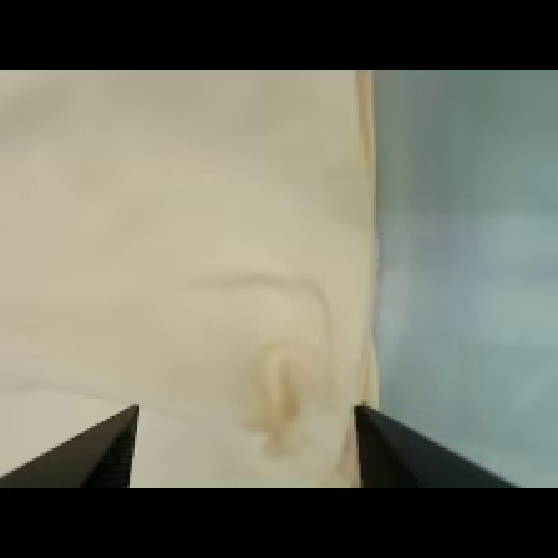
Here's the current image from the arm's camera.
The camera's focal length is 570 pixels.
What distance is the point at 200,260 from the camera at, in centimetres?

21.9

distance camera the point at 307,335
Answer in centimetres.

21.4

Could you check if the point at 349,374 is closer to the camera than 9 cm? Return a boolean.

false

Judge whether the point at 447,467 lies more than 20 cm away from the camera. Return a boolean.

false

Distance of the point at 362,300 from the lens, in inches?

8.0

